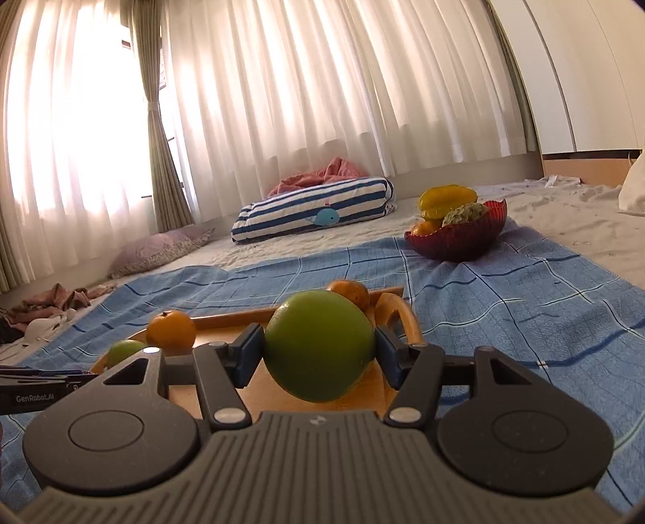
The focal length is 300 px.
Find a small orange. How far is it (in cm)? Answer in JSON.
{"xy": [171, 331], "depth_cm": 32.9}
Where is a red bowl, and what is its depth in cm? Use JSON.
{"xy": [455, 242], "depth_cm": 48.2}
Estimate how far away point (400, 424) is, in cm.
5.5
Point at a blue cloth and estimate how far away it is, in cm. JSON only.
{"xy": [531, 299], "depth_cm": 28.4}
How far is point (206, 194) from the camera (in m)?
1.880
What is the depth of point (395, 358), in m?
0.099
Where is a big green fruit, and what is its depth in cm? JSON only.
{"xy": [319, 348], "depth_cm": 12.0}
